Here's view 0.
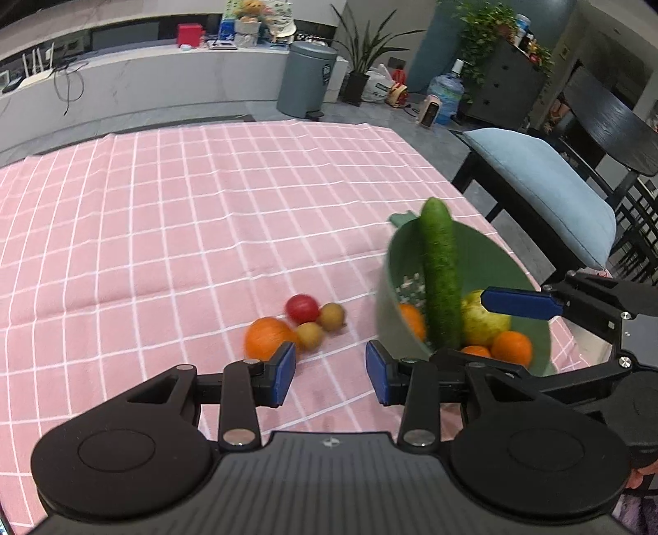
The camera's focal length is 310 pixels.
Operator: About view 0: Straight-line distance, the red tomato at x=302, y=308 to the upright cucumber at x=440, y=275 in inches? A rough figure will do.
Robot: 5 inches
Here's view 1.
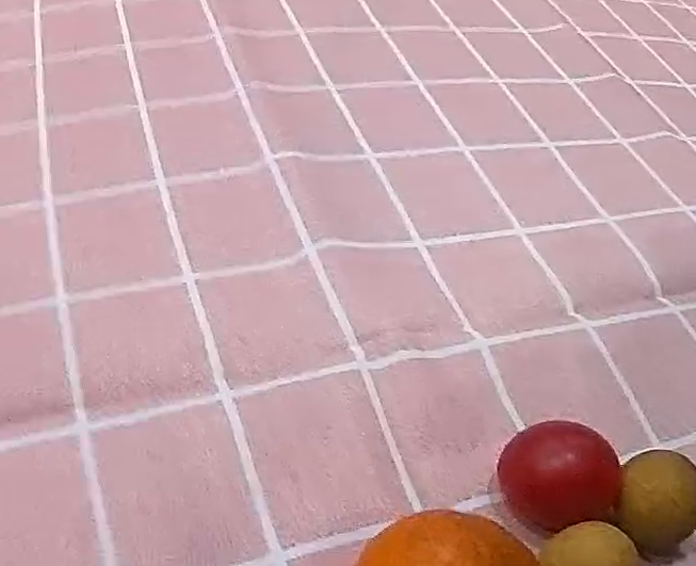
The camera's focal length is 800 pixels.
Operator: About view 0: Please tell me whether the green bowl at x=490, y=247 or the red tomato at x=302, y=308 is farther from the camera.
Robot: My answer is the green bowl.
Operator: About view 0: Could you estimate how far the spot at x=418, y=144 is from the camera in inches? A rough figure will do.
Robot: Its depth is about 68 inches.
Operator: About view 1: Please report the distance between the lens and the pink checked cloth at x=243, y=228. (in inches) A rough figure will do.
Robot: 10 inches, roughly.
